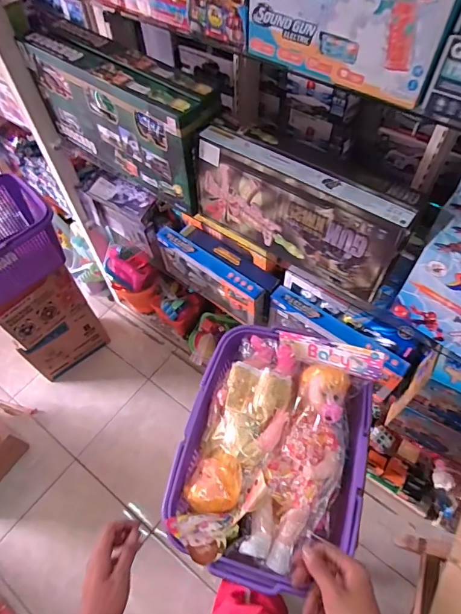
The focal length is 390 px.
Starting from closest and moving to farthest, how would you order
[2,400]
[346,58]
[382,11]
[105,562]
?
[382,11]
[346,58]
[105,562]
[2,400]

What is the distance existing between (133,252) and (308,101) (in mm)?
773

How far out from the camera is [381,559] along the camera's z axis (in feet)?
4.379

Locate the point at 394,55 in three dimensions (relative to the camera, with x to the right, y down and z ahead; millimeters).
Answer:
(184, -281, 442)

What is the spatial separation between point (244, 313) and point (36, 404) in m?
1.006

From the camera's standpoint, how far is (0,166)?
146.2 cm

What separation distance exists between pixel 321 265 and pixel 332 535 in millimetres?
472

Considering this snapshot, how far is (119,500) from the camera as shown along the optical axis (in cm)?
143.8

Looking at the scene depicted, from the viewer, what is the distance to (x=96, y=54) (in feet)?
2.751

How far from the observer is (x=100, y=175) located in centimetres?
122.6

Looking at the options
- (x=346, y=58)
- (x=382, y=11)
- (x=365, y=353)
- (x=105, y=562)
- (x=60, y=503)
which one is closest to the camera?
(x=382, y=11)

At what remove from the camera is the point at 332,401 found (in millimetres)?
659

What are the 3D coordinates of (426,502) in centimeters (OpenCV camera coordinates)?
(64.9, 64.7, 130.3)

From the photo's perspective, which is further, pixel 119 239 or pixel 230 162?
pixel 119 239

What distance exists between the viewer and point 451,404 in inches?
29.66

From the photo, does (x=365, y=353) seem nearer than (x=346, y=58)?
No

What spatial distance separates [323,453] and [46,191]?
128.0 centimetres

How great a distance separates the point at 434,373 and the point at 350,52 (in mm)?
568

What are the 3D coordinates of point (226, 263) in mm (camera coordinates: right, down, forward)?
(-10, -113, 1031)

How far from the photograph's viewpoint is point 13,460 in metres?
1.426

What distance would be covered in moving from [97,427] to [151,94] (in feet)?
3.935

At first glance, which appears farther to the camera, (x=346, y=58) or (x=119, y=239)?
(x=119, y=239)

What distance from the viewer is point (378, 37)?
0.440 metres
